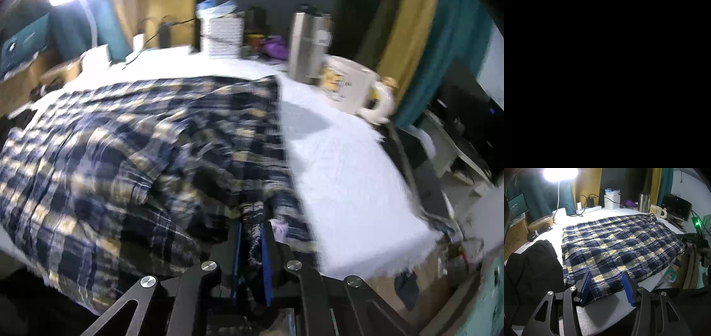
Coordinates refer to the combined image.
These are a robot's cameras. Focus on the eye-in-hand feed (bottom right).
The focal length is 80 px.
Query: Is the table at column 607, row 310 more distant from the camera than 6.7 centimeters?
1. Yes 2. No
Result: 1
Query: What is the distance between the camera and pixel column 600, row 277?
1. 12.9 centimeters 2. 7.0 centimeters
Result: 1
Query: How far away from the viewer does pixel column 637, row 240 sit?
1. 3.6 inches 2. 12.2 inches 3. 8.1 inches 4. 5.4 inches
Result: 3
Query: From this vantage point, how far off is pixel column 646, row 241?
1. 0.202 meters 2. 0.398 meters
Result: 1
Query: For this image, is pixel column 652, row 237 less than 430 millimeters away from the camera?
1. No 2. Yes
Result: 2
